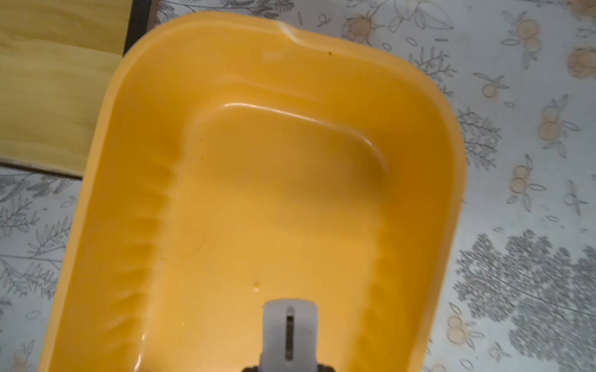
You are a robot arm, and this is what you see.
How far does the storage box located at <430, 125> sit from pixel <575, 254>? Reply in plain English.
From pixel <575, 254> to the storage box located at <430, 125> it is 13.2 cm.
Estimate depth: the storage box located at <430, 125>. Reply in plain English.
The storage box located at <430, 125> has a depth from the camera of 14.8 cm.
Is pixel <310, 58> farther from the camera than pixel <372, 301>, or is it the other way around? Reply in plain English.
Looking at pixel <310, 58> and pixel <372, 301>, the one further back is pixel <372, 301>.
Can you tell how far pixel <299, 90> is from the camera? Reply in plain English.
By my estimate, pixel <299, 90> is 18.2 cm from the camera.
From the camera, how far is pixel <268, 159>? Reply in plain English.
The camera's distance to pixel <268, 159> comes out to 19.4 cm.
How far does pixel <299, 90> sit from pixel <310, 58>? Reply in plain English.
The distance from pixel <310, 58> to pixel <299, 90> is 3.4 cm.
